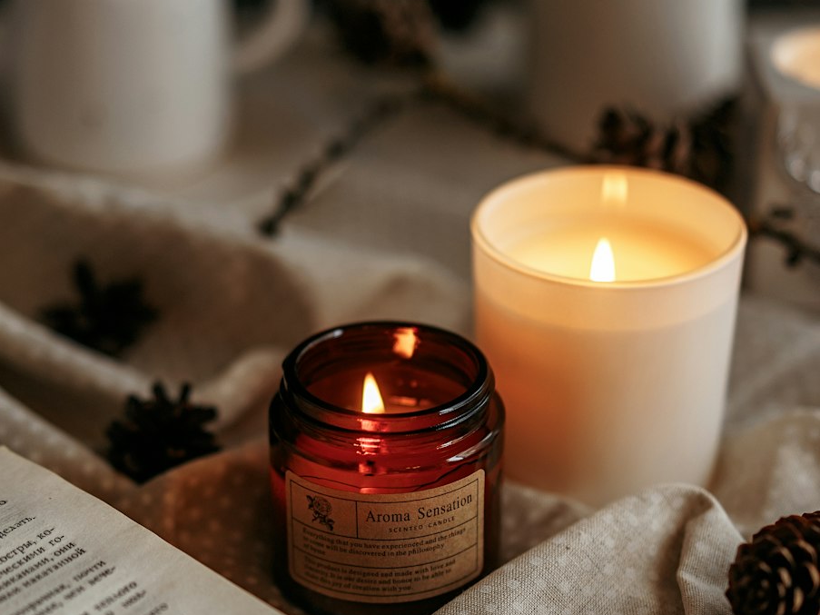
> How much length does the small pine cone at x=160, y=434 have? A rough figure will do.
0.04 metres
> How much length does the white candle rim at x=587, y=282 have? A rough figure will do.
0.08 metres
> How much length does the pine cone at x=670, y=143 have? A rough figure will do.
0.04 metres
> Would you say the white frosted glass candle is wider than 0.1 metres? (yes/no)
No
